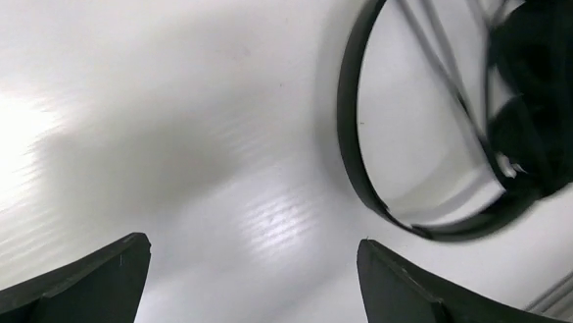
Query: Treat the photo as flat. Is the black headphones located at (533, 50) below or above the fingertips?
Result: above
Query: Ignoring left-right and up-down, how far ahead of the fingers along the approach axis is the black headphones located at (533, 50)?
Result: 13.5cm
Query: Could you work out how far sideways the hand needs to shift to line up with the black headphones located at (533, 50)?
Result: right 16.5cm
